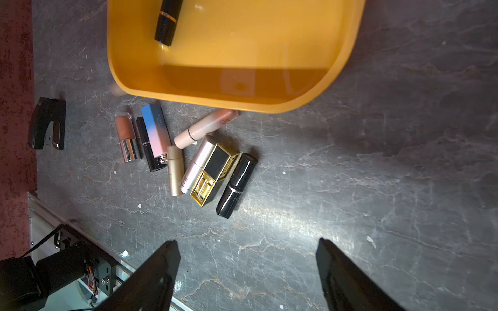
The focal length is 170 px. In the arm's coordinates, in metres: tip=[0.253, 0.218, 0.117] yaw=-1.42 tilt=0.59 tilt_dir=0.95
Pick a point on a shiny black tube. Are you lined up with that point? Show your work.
Shiny black tube: pixel (237, 185)
Where the gripper would land: (289, 196)
Gap right in the picture ≈ -0.055 m
Gap up in the picture ≈ 0.008 m
Picture right, in the arm's axes = (cos(yaw), sin(yaw)) = (cos(-1.42), sin(-1.42)) = (0.150, -0.989)
Picture up, in the arm's axes = (-sin(yaw), cos(yaw)) = (0.989, 0.150)
Move = gap right × picture right + gap up × picture up = -0.055 × (0.150, -0.989) + 0.008 × (0.989, 0.150) = (0.000, 0.056) m
Goal = tip + move = (0.253, 0.218) + (0.000, 0.056) = (0.253, 0.274) m
Length of the move = √(0.000² + 0.056²) = 0.056 m
Lined up (within 0.02 m)? 0.056 ≥ 0.02, so no
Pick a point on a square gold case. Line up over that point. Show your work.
Square gold case: pixel (213, 175)
Where the gripper would land: (289, 196)
Gap right in the picture ≈ -0.084 m
Gap up in the picture ≈ 0.018 m
Picture right, in the arm's axes = (cos(yaw), sin(yaw)) = (cos(-1.42), sin(-1.42)) = (0.150, -0.989)
Picture up, in the arm's axes = (-sin(yaw), cos(yaw)) = (0.989, 0.150)
Move = gap right × picture right + gap up × picture up = -0.084 × (0.150, -0.989) + 0.018 × (0.989, 0.150) = (0.005, 0.086) m
Goal = tip + move = (0.253, 0.218) + (0.005, 0.086) = (0.258, 0.304) m
Length of the move = √(0.005² + 0.086²) = 0.086 m
Lined up before moving (within 0.02 m)? 0.086 ≥ 0.02, so no
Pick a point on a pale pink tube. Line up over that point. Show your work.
Pale pink tube: pixel (207, 126)
Where the gripper would land: (289, 196)
Gap right in the picture ≈ -0.096 m
Gap up in the picture ≈ 0.070 m
Picture right, in the arm's axes = (cos(yaw), sin(yaw)) = (cos(-1.42), sin(-1.42)) = (0.150, -0.989)
Picture up, in the arm's axes = (-sin(yaw), cos(yaw)) = (0.989, 0.150)
Move = gap right × picture right + gap up × picture up = -0.096 × (0.150, -0.989) + 0.070 × (0.989, 0.150) = (0.055, 0.105) m
Goal = tip + move = (0.253, 0.218) + (0.055, 0.105) = (0.308, 0.323) m
Length of the move = √(0.055² + 0.105²) = 0.119 m
Lined up before moving (within 0.02 m)? 0.119 ≥ 0.02, so no
